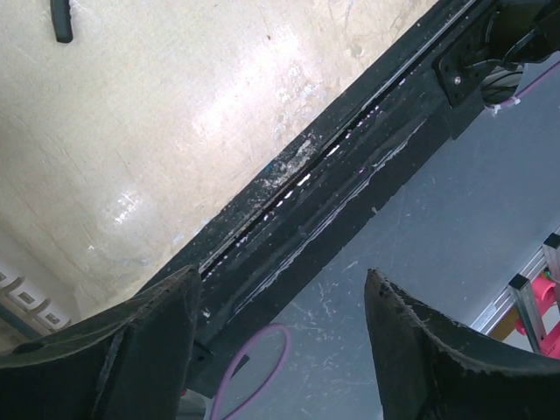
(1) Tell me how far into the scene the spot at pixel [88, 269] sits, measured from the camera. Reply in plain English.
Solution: Relative to the camera, the spot at pixel [88, 269] sits at a depth of 33.9 cm.
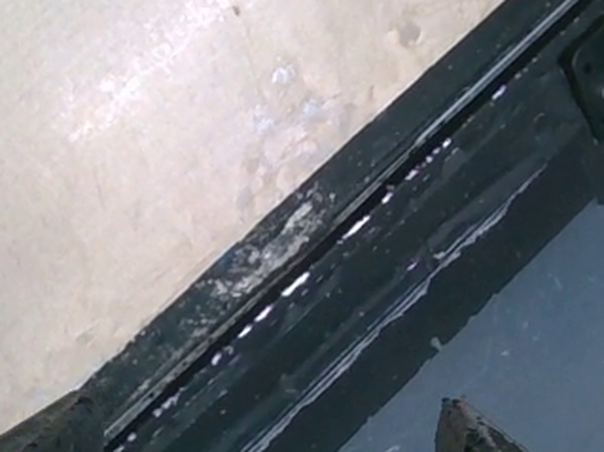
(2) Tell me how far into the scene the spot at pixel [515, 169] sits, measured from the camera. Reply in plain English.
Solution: Relative to the camera, the spot at pixel [515, 169] sits at a depth of 48.5 cm.
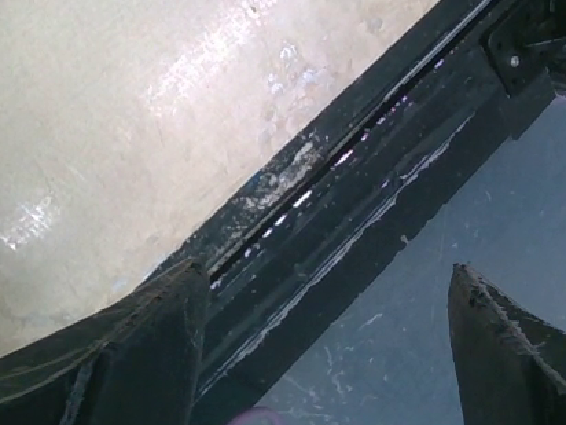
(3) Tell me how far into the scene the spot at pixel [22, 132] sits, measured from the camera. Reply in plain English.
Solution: Relative to the camera, the spot at pixel [22, 132] sits at a depth of 35.3 cm.
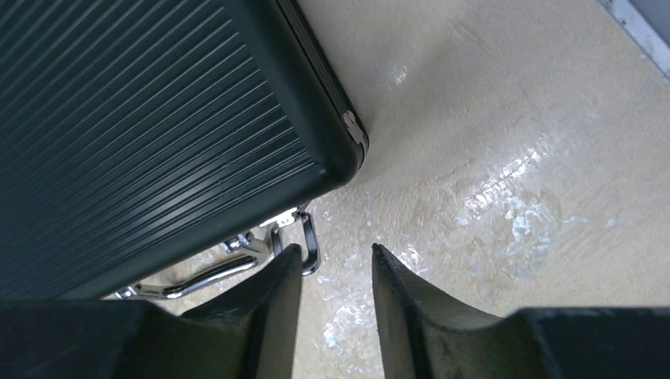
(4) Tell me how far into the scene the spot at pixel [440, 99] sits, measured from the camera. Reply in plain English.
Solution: Relative to the camera, the spot at pixel [440, 99] sits at a depth of 17.9 cm.
